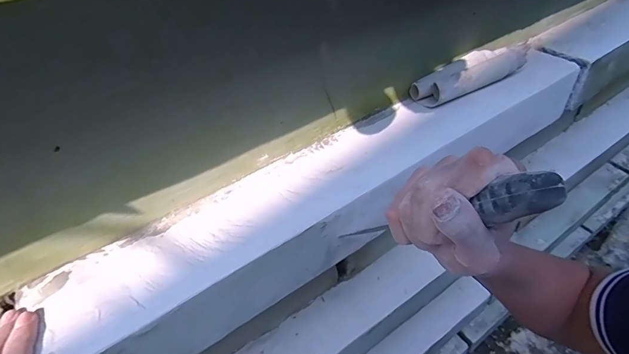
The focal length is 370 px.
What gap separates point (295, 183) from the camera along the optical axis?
344 millimetres

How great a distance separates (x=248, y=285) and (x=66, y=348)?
0.394ft

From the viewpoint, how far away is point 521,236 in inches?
35.49

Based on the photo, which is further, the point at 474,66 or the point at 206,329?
the point at 474,66

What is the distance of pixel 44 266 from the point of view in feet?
0.993

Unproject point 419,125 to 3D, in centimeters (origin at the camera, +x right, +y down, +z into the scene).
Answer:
(11.1, -5.4, 37.8)

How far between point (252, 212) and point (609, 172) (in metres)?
1.133

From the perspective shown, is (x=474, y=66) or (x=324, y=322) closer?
(x=474, y=66)

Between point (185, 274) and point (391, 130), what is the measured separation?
233 millimetres

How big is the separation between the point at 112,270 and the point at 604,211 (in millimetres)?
1536

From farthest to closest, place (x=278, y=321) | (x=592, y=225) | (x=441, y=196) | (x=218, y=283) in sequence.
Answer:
(x=592, y=225), (x=278, y=321), (x=218, y=283), (x=441, y=196)

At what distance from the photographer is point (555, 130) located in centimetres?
73.0

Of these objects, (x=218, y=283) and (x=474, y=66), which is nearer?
(x=218, y=283)

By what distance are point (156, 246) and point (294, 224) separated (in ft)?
0.366

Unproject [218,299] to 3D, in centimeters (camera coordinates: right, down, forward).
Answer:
(-7.1, 9.3, 29.1)

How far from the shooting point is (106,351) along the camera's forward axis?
26.1cm

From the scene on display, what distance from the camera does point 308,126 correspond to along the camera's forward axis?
364mm

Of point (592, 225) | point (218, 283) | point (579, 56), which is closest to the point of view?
point (218, 283)

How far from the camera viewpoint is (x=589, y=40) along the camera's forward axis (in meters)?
0.469

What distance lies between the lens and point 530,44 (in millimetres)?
476

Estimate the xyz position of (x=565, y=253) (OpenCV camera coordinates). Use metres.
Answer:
(0.837, 0.253, 1.164)

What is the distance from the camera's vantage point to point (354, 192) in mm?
328

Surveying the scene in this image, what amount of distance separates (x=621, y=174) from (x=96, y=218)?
1267 mm
